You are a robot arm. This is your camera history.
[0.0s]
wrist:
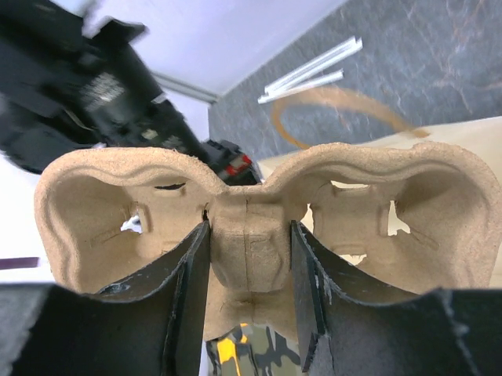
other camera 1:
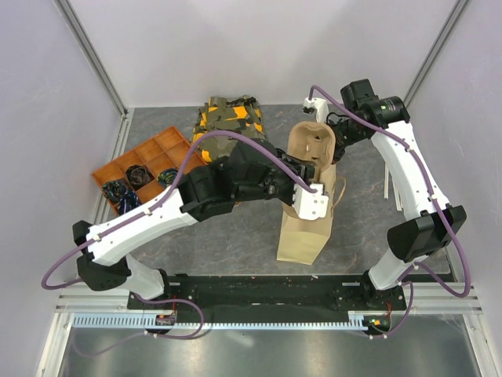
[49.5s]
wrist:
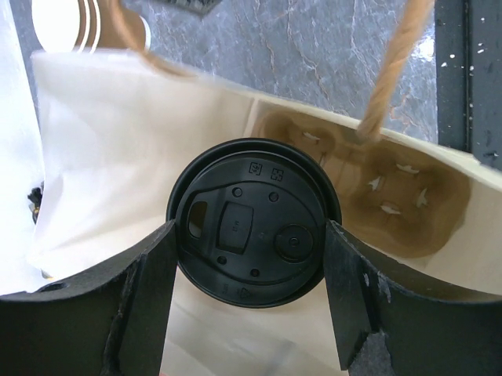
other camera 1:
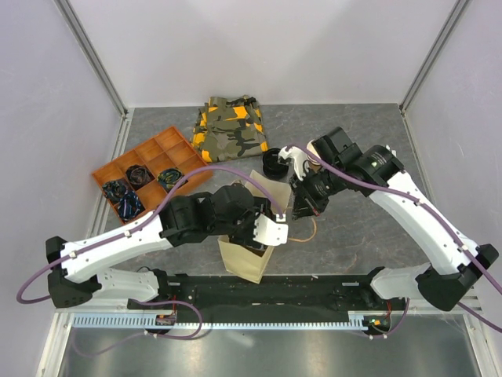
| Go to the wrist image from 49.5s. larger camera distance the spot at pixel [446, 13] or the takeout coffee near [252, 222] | The spot at pixel [446, 13] |
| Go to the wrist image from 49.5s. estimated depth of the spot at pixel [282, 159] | 14.3 cm |
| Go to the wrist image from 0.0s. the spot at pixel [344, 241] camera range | 18.0 cm |
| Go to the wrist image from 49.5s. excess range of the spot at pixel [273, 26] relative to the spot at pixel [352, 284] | 25.3 cm |
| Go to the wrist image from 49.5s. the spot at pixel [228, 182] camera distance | 14.1 cm |
